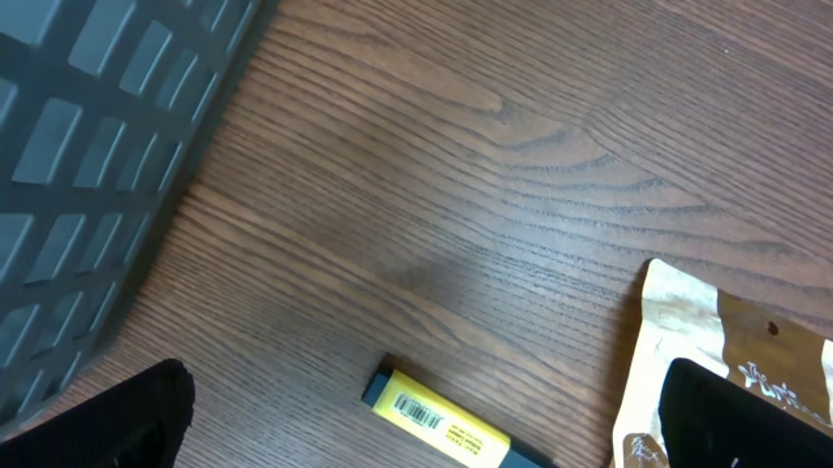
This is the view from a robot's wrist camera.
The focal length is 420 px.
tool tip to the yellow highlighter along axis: 9.3 centimeters.
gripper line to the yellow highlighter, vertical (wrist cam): Down: 10.5 centimeters.
